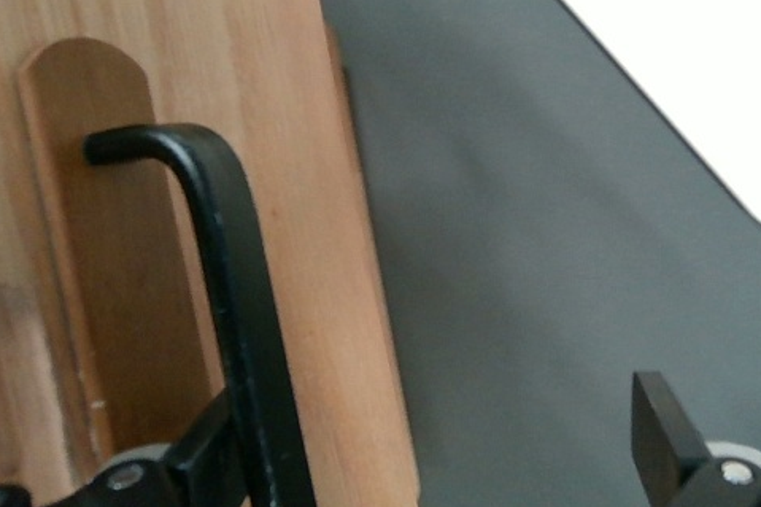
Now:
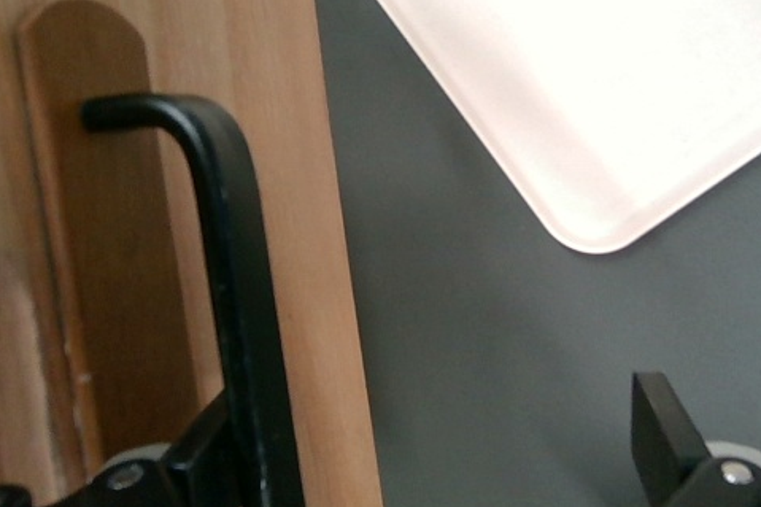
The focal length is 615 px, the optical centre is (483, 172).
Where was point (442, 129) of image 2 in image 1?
[621, 113]
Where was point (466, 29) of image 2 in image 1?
[644, 4]
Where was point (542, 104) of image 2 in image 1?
[735, 78]
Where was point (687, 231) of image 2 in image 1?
out of view
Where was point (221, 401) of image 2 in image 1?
on the gripper
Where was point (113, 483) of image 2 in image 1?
on the gripper
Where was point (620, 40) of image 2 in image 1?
out of view
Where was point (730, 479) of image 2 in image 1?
on the gripper
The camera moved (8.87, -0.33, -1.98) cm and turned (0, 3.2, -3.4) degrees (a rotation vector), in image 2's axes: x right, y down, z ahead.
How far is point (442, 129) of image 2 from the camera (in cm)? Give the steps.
Match in image 1: (621, 113)
Lens distortion: small
Corrected for the turn = (621, 113) rotated by (0, -3.2, 3.4) degrees = (589, 121)
Parallax in x = 589 - 442 = 147 px
Pixels from centre = 589 - 483 = 106 px
Depth = (focal length × move right - pixels from centre × move ahead) / parallax = (615 × 8.87 - 106 × (-1.98)) / 147 = (5455.05 - (-209.88)) / 147 = 5664.93 / 147 = 38.5 cm
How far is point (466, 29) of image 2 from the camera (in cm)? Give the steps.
Match in image 1: (644, 4)
Lens distortion: small
Corrected for the turn = (644, 4) rotated by (0, -3.2, 3.4) degrees = (617, 15)
Parallax in x = 617 - 466 = 151 px
Pixels from centre = 617 - 483 = 134 px
Depth = (focal length × move right - pixels from centre × move ahead) / parallax = (615 × 8.87 - 134 × (-1.98)) / 151 = (5455.05 - (-265.32)) / 151 = 5720.37 / 151 = 37.9 cm
